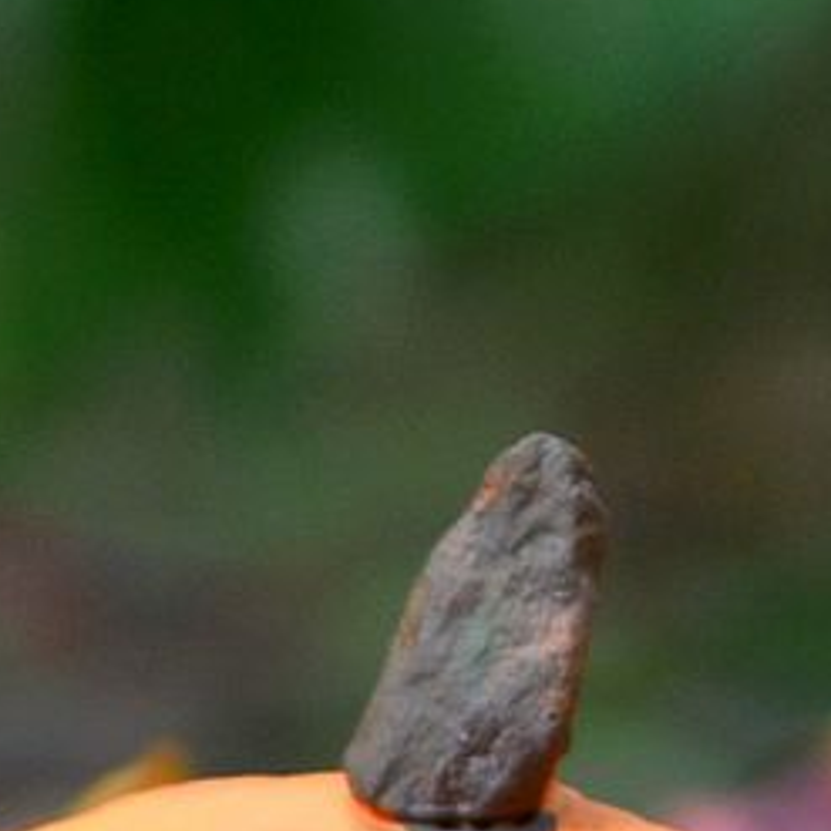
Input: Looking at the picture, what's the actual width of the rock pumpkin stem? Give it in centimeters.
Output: 1.0 cm.
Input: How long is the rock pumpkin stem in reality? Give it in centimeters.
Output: 2.1 cm.
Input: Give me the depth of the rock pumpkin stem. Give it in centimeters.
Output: 31.9 cm.
